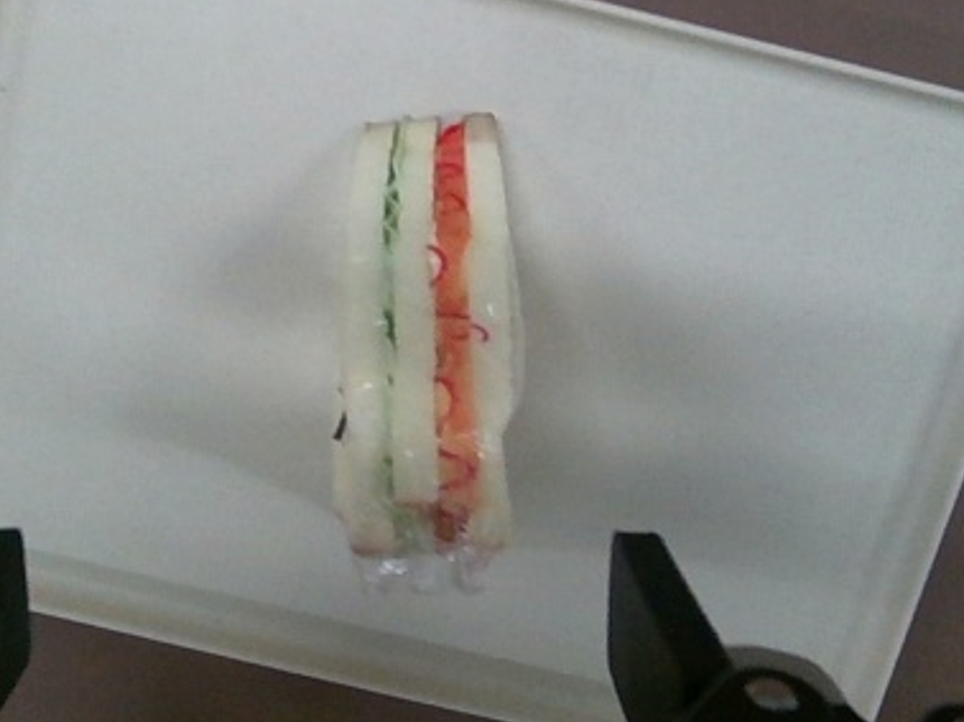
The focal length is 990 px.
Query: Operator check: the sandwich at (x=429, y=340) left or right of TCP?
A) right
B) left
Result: A)
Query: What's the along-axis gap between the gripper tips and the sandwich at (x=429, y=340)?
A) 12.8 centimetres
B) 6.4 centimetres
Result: A)
